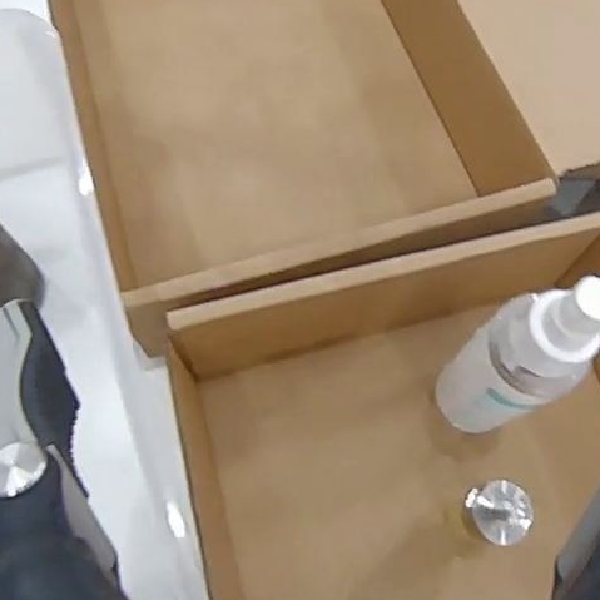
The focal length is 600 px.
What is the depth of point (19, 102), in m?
0.300
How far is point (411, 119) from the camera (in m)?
0.383
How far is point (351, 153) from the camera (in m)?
0.367
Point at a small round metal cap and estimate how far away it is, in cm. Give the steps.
Position in the image: (499, 505)
Endpoints: (461, 514), (534, 514)
Apparent size = 534 - 461 = 73 px
Physical size ≈ 3.1 cm
Distance from the camera = focal length × physical size / apparent size = 600 × 3.1 / 73 = 25.5 cm
